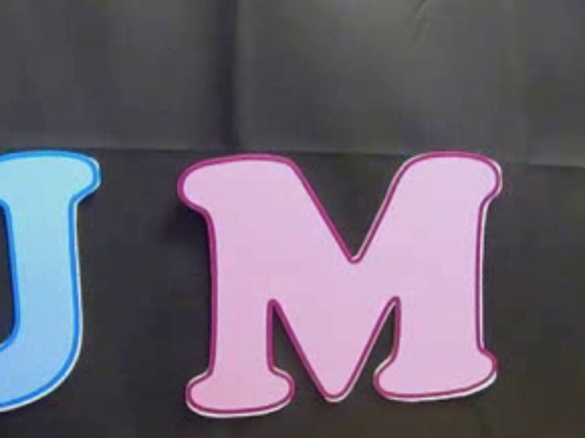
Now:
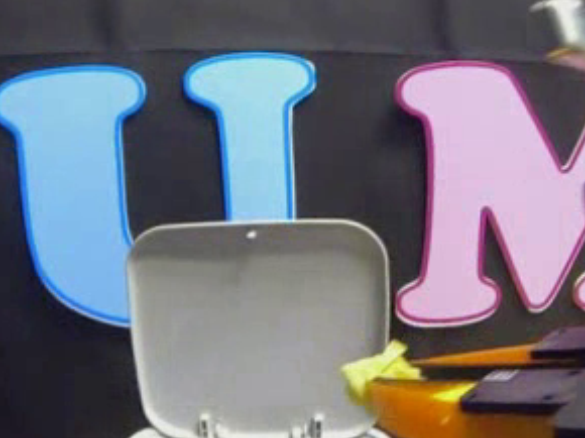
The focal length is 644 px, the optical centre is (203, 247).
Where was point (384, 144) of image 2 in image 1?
[169, 240]
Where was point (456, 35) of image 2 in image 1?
[242, 129]
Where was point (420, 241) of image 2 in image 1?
[207, 334]
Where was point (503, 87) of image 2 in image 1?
[288, 180]
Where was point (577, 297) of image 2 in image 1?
[378, 385]
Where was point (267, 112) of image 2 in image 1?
[52, 210]
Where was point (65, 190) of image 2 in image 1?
out of view
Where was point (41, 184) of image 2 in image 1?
out of view
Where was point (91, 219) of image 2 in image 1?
out of view
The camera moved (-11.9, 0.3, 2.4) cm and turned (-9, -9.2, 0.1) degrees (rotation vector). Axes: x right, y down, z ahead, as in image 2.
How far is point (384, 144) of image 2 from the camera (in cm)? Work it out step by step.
Match in image 1: (169, 240)
Lens distortion: too large to triangulate
Depth by eye: about 64.0 cm
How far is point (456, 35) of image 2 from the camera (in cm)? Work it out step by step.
Match in image 1: (242, 129)
Lens distortion: too large to triangulate
Depth by eye: about 60.7 cm
